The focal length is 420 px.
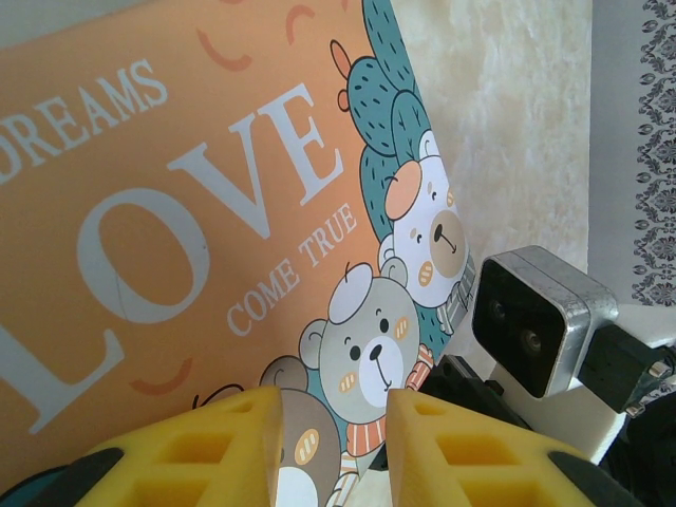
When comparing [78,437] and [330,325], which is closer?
[78,437]

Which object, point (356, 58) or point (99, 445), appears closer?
point (99, 445)

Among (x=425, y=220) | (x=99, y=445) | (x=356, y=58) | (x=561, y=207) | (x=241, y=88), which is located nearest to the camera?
(x=99, y=445)

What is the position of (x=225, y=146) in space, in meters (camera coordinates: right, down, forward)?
(-0.022, -0.023, 0.086)

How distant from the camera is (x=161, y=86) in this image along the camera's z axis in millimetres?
76

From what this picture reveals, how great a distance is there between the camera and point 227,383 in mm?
90

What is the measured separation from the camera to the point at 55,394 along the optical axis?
6.7cm

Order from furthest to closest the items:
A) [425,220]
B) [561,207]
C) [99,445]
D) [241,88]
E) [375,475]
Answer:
1. [561,207]
2. [375,475]
3. [425,220]
4. [241,88]
5. [99,445]

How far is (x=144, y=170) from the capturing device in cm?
7.5

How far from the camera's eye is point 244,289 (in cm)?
9.1

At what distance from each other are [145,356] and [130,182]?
32 mm

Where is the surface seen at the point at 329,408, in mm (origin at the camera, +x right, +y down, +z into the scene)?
(-1, 41, 112)

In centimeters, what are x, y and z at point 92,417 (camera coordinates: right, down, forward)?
(-4.2, 2.8, 7.2)

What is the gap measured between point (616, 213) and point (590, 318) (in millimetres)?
519

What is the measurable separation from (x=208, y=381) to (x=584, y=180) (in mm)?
534

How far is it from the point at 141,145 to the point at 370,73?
0.067 m

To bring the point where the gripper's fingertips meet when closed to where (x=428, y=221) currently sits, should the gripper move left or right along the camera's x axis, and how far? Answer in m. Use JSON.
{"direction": "right", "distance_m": 0.032}

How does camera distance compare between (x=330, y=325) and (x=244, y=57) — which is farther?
(x=330, y=325)

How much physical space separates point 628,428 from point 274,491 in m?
0.182

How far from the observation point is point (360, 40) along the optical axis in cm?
11.0

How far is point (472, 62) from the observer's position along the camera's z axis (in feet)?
0.965

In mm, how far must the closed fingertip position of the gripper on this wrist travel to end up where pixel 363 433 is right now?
36

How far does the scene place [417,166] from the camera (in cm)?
13.2

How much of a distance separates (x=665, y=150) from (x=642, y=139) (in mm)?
28

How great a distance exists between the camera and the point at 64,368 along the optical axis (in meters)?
0.068

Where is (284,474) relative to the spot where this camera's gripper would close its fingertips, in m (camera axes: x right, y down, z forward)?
(-0.012, 0.020, 0.009)

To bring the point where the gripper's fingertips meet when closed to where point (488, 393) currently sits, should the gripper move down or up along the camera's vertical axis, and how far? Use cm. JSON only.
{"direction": "down", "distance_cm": 2.4}
